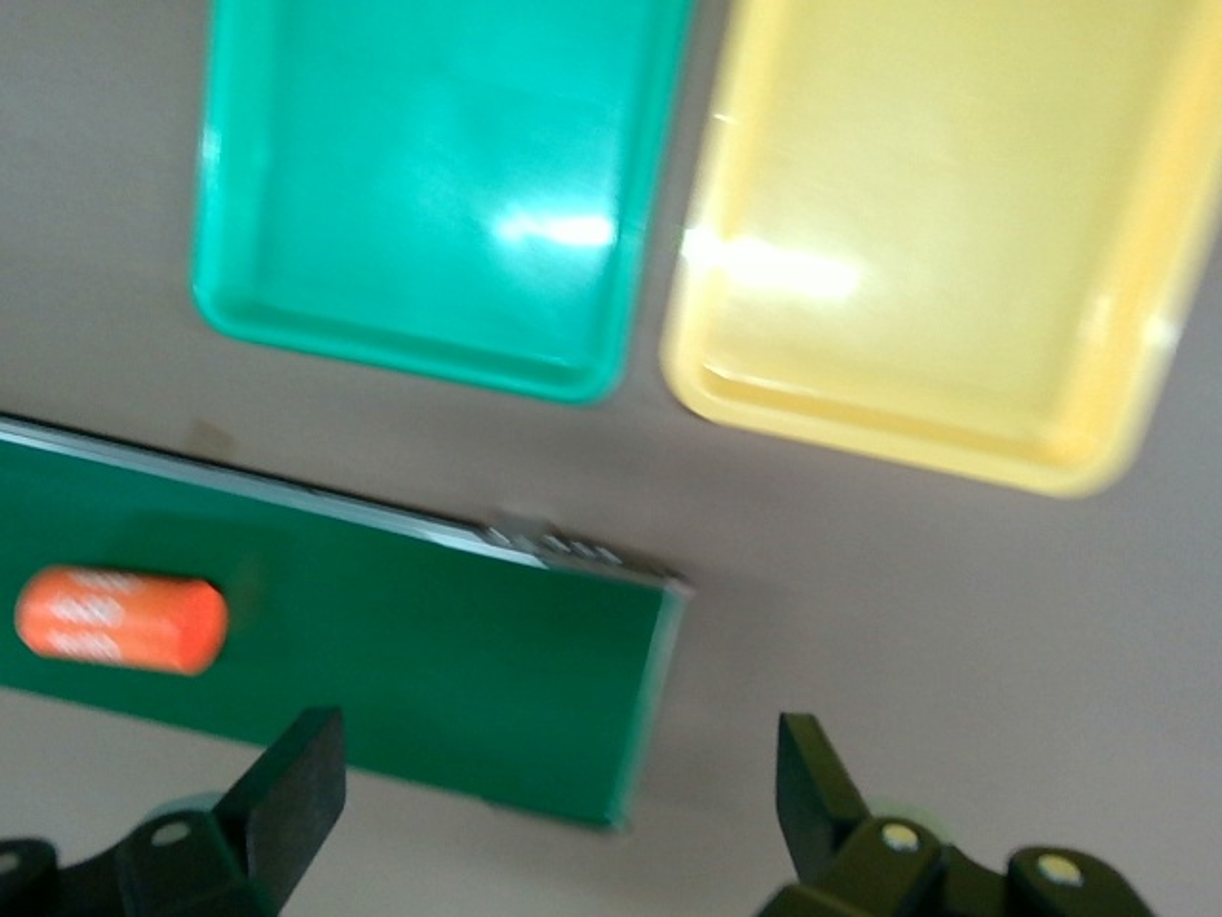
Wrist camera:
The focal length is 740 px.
**Question:** To pick up the orange numbered cylinder, how wide is it across, in inches?
**Answer:** 1.9 in.

**Question:** So how far is the green tray at (440, 182) from the orange numbered cylinder at (121, 621), in inches?
**Answer:** 11.4 in.

**Question:** please estimate depth for the green tray at (440, 182)
[inches]
**Answer:** 16.9 in.

**Question:** Compute the depth of the yellow tray at (955, 211) in camera coordinates. [inches]
**Answer:** 16.4 in.

